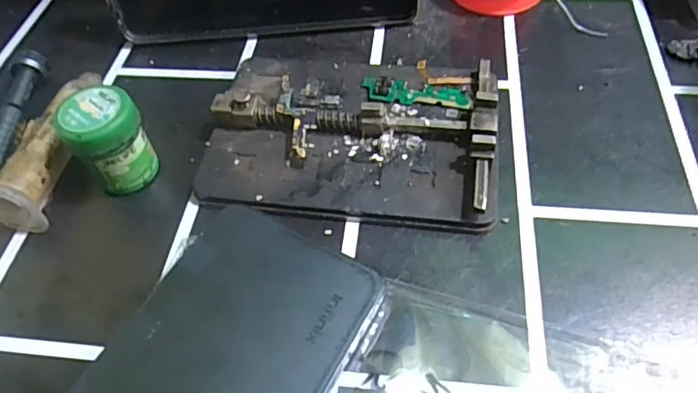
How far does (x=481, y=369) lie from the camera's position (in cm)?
18.3

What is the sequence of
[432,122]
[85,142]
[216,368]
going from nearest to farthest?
1. [216,368]
2. [85,142]
3. [432,122]

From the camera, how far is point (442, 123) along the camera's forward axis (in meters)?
0.228

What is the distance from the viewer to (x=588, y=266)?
0.202 m

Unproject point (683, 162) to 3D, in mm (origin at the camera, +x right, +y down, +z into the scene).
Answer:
(144, -15, 228)

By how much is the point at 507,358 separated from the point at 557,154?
99 mm

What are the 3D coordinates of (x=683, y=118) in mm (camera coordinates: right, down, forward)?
(153, -36, 241)

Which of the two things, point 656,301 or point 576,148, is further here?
point 576,148

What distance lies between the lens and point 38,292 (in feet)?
0.690

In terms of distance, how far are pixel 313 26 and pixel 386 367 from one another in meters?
0.199

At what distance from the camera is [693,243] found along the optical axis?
0.673 ft

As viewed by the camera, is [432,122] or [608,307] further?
[432,122]

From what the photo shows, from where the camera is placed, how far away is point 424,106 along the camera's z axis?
0.246m

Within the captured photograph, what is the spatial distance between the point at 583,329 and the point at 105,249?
0.624 feet

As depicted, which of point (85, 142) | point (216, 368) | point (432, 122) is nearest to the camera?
point (216, 368)

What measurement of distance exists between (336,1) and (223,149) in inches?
6.21

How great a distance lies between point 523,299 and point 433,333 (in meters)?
0.037

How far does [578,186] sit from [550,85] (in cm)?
6.1

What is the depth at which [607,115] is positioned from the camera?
0.808 ft

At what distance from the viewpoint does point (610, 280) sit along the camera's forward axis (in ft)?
0.651

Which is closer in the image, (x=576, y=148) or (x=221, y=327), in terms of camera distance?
(x=221, y=327)

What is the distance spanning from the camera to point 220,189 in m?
0.227

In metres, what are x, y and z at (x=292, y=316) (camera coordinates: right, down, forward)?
(-0.020, 0.043, 0.188)
